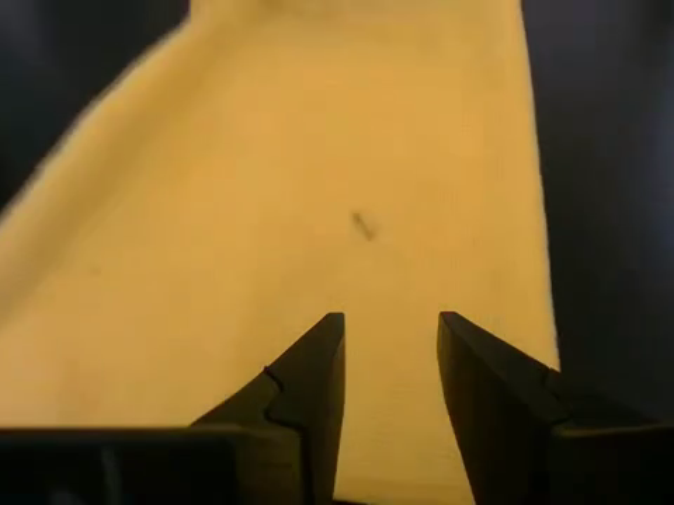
Operator: How do I get my jaws over to the towel at pixel (306, 197)? Need all three directions. (in centimeters)
Robot: Looks like 2.9cm to the left, 1.5cm up and 8.6cm forward.
